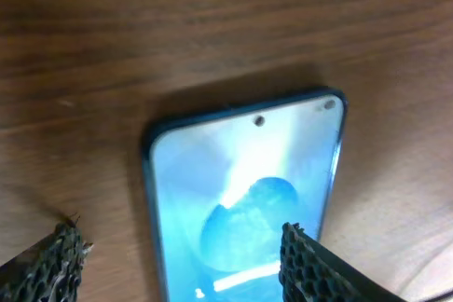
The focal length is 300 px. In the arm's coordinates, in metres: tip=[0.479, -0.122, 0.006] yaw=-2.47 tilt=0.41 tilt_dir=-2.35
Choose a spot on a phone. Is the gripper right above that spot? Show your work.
Phone: pixel (239, 162)
Spot straight below the gripper: (175, 227)
Gap right in the picture ≈ 0.022 m
Gap up in the picture ≈ 0.021 m
Picture right, in the arm's axes = (cos(yaw), sin(yaw)) = (cos(-2.47), sin(-2.47)) = (-0.783, -0.622)
Picture up, in the arm's axes = (-sin(yaw), cos(yaw)) = (0.622, -0.783)
Move = gap right × picture right + gap up × picture up = 0.022 × (-0.783, -0.622) + 0.021 × (0.622, -0.783) = (-0.004, -0.030) m
New position = tip + move = (0.479, -0.122) + (-0.004, -0.030) = (0.475, -0.152) m
Length of the move = √((-0.004)² + (-0.030)²) = 0.030 m
Lined up (within 0.02 m)? 0.030 ≥ 0.02, so no
